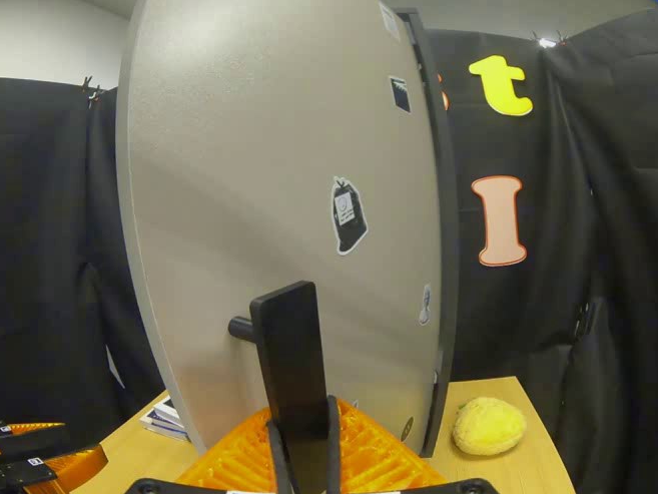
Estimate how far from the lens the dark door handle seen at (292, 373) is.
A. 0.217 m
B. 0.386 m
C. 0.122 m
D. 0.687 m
C.
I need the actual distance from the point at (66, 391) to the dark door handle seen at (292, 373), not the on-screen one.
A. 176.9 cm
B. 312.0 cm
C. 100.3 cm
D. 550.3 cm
C.
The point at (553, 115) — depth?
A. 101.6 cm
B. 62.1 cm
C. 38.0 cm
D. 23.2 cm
B.
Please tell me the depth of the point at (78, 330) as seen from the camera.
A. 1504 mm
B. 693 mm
B.
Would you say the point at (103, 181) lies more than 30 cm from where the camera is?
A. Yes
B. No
A.
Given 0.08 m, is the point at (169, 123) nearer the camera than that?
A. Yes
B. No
B.
